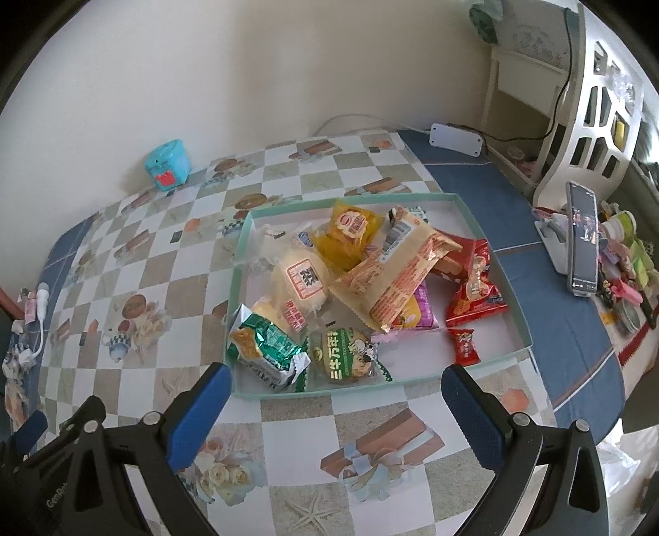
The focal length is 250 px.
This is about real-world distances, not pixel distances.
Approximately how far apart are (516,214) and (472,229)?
0.473ft

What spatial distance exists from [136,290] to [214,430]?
9.60 inches

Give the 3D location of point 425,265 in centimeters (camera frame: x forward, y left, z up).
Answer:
(18.5, -7.0, 1.9)

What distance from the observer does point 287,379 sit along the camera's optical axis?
0.613ft

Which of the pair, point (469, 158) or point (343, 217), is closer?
point (343, 217)

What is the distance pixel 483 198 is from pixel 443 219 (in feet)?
0.38

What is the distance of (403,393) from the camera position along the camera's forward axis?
0.21 meters

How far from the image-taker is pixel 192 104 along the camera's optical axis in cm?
35.5

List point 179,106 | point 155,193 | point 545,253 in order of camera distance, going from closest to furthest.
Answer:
point 545,253 < point 179,106 < point 155,193

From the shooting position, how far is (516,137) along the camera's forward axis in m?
0.47

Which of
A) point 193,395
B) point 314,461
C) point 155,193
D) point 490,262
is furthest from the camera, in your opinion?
point 155,193

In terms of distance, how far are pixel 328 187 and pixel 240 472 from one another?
0.39 m

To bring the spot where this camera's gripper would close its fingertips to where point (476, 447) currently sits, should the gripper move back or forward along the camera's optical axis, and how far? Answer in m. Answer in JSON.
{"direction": "back", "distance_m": 0.063}

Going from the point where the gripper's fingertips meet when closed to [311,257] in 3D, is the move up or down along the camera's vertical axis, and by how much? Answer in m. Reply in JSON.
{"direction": "up", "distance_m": 0.066}

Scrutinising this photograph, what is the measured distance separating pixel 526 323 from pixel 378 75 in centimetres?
52.8

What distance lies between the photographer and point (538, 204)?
0.34m

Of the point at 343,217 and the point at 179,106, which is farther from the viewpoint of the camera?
the point at 179,106

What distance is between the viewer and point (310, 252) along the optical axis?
0.22m

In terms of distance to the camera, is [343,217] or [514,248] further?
[514,248]

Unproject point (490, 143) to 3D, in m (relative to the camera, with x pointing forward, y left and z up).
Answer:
(0.472, -0.396, 0.372)

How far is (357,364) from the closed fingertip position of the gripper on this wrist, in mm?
83

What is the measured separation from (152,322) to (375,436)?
0.29 m

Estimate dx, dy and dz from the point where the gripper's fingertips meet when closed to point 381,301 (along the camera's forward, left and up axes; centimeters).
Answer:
(6.5, -3.6, 2.8)

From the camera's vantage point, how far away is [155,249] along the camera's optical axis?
13.22 inches

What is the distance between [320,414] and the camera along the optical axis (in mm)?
205

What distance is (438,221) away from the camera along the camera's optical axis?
32.0 centimetres

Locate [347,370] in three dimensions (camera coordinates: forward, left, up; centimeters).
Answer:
(20.3, -1.1, -6.6)
